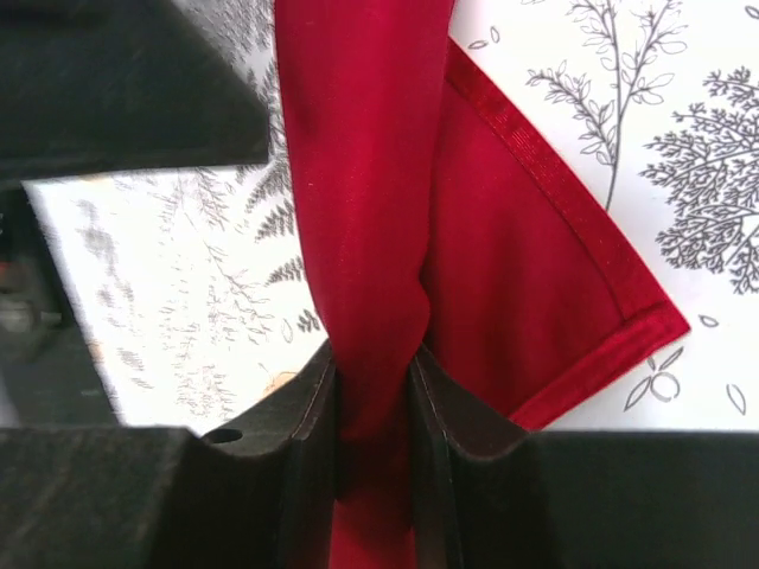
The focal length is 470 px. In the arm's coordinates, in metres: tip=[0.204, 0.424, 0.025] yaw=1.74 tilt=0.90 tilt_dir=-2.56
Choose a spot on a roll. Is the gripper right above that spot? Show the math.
Roll: at (362, 178)
Spot straight below the gripper: (389, 344)
Offset right in the image ~ 0.009 m, after correcting for the viewing angle (in raw pixels, the point is left of the landing spot)
Offset up in the image ~ 0.050 m
Image right, in the arm's axes = (cos(yaw), sin(yaw)) = (cos(1.74), sin(1.74)) = (-0.168, 0.986)
Image up, in the arm's axes = (-sin(yaw), cos(yaw)) = (-0.986, -0.168)
Move = offset right * image right + offset up * image up = 0.009 * (-0.168, 0.986) + 0.050 * (-0.986, -0.168) = (-0.051, 0.000) m
Target = tip + move = (0.204, 0.424) + (-0.051, 0.000) = (0.153, 0.424) m
Distance to move = sqrt((-0.051)**2 + 0.000**2) = 0.051 m
Lined up (within 0.02 m)? 0.051 >= 0.02, so no
